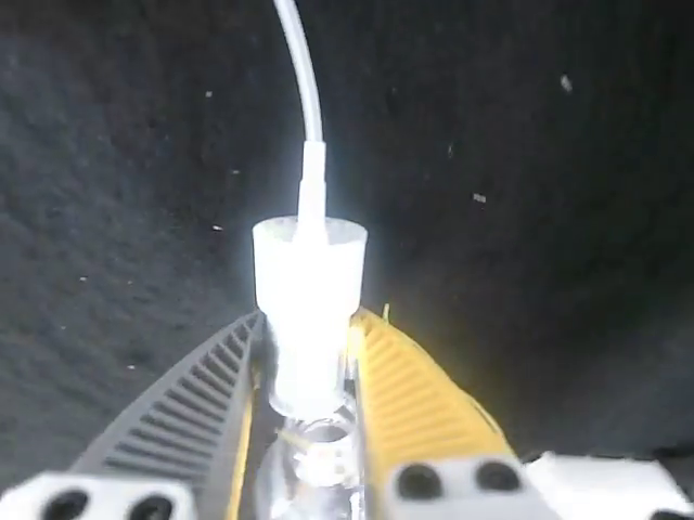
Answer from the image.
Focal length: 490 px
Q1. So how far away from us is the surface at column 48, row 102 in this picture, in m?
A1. 0.108 metres

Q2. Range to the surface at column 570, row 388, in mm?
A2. 159 millimetres

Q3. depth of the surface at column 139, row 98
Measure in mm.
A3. 108 millimetres

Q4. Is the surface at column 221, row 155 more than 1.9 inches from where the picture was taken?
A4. Yes

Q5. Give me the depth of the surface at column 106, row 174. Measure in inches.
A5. 4.6 inches

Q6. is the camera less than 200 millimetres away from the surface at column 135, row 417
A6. Yes

